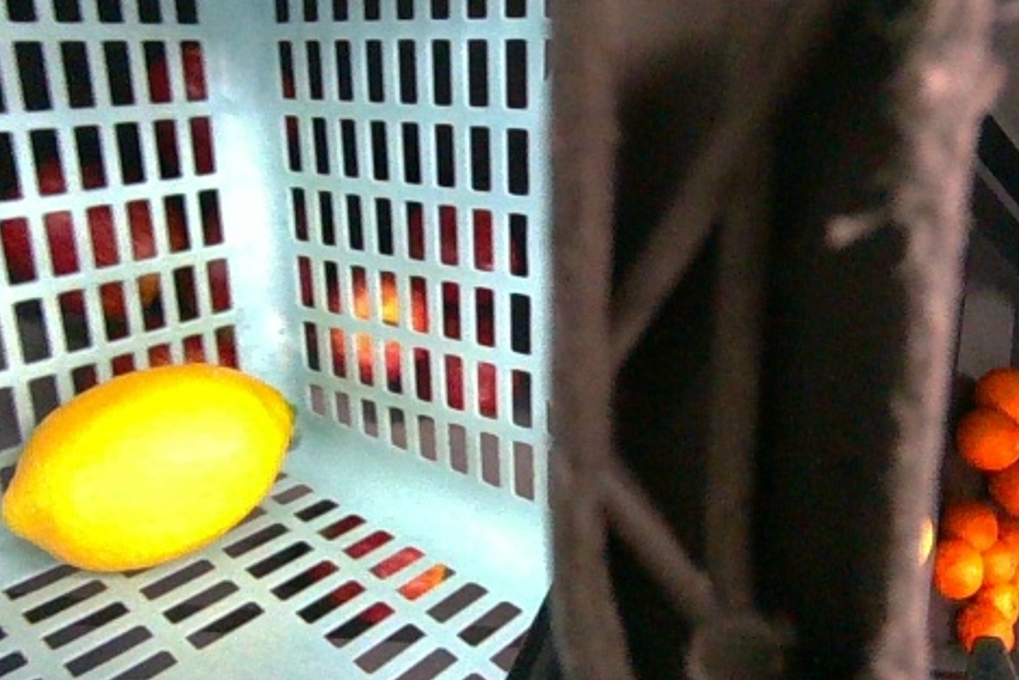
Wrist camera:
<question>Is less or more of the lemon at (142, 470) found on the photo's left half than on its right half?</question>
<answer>more</answer>
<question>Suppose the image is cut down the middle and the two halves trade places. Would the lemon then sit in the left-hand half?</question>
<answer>no</answer>
